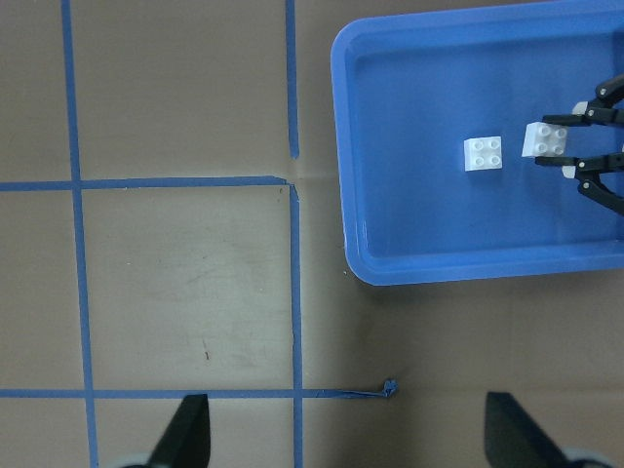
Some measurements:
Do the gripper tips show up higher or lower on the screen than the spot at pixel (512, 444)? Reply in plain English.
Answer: The gripper tips are higher in the 2D image.
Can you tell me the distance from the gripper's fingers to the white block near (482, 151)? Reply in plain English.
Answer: About 36.3 cm.
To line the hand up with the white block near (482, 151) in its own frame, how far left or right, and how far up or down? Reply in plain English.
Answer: It's 15.7 cm right and 11.1 cm up in the gripper's frame.
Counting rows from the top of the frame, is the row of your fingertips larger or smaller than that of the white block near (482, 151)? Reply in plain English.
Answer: The row number is larger for the fingertips.
